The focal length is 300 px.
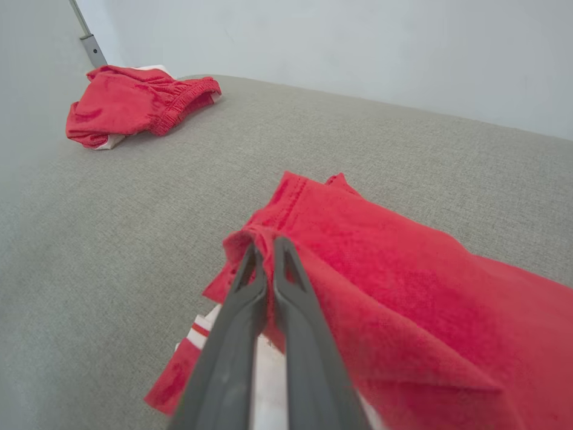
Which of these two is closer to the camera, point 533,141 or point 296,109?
point 533,141

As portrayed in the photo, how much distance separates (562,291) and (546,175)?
0.412ft

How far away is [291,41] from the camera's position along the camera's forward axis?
0.611m

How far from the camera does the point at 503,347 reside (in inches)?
5.57

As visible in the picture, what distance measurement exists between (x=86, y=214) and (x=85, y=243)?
0.044 m

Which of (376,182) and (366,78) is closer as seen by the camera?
(376,182)

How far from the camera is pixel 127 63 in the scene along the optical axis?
3.389 feet

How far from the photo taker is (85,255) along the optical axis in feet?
0.841

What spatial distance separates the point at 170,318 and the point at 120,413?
0.062 meters

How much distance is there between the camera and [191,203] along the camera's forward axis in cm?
27.1

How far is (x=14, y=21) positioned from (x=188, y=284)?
1.071 m

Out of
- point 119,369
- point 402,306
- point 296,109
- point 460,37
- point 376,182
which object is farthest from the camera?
point 460,37

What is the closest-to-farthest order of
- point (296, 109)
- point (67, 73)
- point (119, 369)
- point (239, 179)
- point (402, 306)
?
point (402, 306) → point (119, 369) → point (239, 179) → point (296, 109) → point (67, 73)

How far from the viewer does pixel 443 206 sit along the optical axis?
0.226 m

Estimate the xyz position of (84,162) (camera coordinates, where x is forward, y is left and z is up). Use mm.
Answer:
(372, 256, 67)

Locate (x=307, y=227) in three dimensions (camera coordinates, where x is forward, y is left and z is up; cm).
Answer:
(19.3, -1.4, -0.8)

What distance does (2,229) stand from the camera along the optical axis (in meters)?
0.311

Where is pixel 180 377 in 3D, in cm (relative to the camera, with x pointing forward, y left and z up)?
(16.0, 6.1, -9.3)

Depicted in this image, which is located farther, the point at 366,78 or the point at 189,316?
the point at 366,78

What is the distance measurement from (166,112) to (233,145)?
10.7 centimetres

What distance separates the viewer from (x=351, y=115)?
0.360m

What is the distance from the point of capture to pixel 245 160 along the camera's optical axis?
1.009 feet

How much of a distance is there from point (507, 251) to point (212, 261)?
204 millimetres
